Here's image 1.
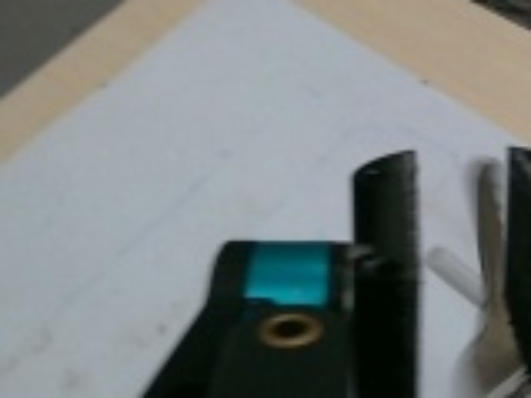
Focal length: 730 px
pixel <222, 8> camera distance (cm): 54.6
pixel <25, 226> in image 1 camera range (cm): 49.6
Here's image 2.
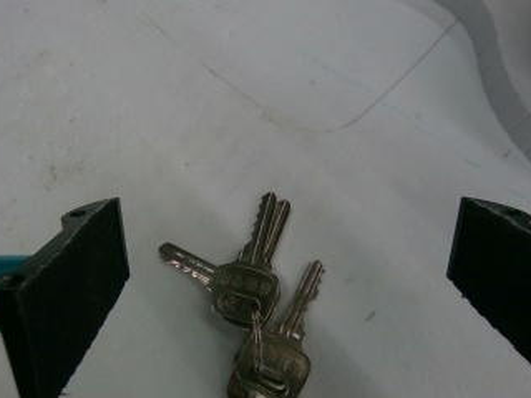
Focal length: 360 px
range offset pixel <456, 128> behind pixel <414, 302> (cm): 2.3
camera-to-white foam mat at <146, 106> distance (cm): 17.6
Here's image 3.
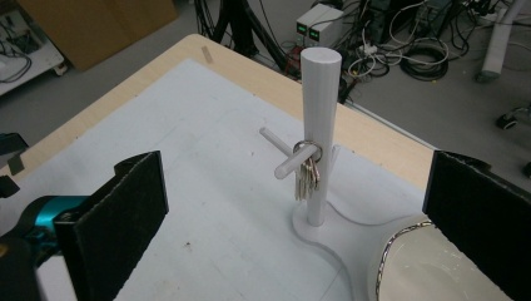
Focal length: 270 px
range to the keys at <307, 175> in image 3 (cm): 19.5
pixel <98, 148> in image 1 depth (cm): 51.0
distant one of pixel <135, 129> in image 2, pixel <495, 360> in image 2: pixel <135, 129> in image 2
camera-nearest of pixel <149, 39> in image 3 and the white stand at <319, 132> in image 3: white stand at <319, 132> in image 3
